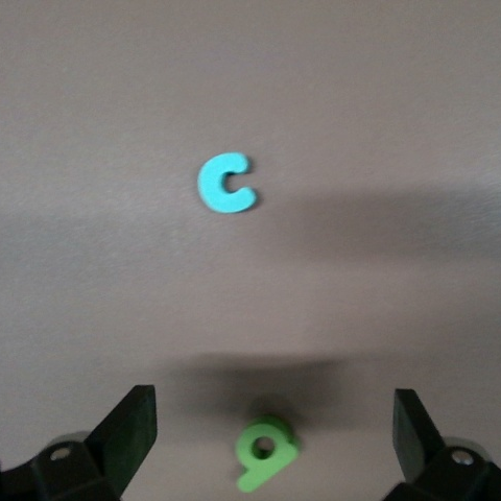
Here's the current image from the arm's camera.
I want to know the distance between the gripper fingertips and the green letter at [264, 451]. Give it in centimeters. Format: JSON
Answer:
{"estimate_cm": 3.7}
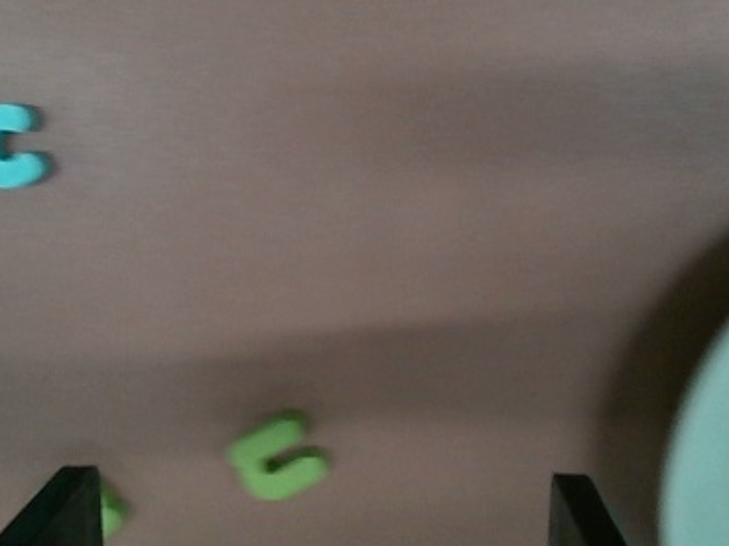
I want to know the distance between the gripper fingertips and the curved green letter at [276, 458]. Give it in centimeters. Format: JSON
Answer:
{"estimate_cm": 8.8}
